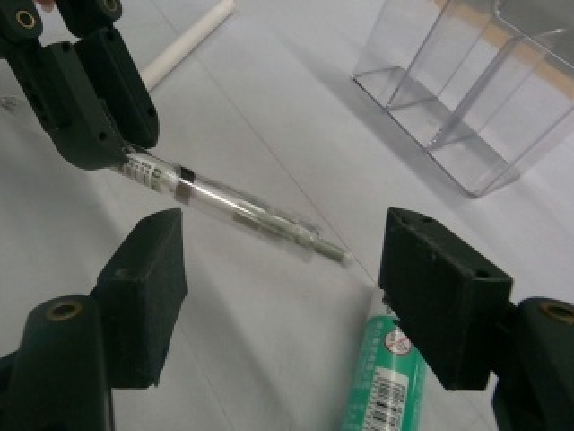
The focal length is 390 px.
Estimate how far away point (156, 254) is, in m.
0.078
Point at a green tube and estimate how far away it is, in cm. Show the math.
Position in the image: (382, 381)
Edges: (359, 359), (423, 374)
Apparent size = √((423 - 359)² + (374 - 359)²) = 66 px
Actual size ≈ 2.3 cm
Depth = focal length × actual size / apparent size = 390 × 2.3 / 66 = 13.6 cm
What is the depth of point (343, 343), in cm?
16.8
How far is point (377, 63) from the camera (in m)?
0.266
